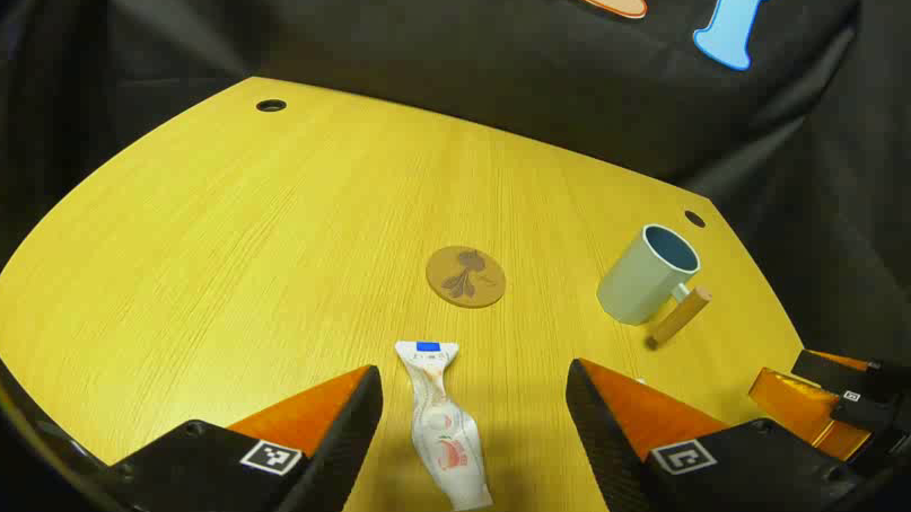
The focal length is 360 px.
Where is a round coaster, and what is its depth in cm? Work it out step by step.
Location: (464, 276)
Edge pixels: (427, 276), (505, 276)
Size in pixels = 505 − 427 = 78 px
True size ≈ 7.7 cm
Distance = focal length × true size ÷ size in pixels = 360 × 7.7 ÷ 78 = 35.5 cm
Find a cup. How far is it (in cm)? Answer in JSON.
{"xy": [660, 262], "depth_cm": 29.1}
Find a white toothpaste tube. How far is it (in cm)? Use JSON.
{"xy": [445, 429], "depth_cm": 19.8}
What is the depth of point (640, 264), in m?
0.31
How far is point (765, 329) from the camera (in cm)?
39.2
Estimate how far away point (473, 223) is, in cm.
41.3
